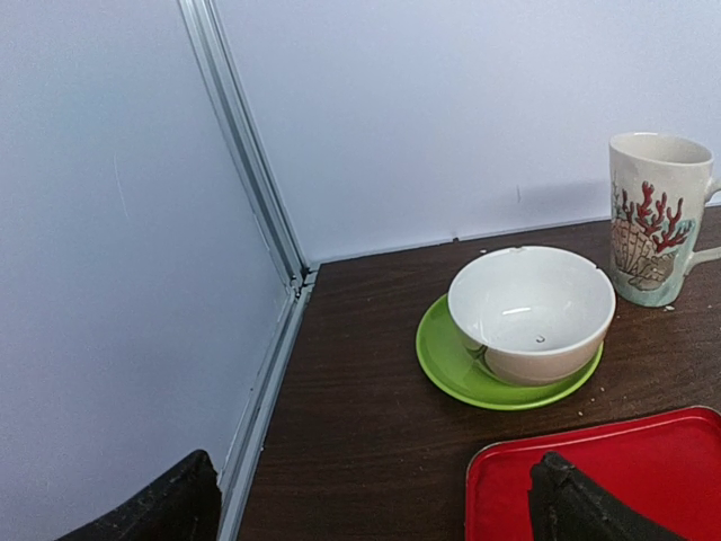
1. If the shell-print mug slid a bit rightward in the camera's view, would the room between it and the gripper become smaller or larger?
Larger.
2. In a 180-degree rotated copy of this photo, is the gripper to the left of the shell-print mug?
No.
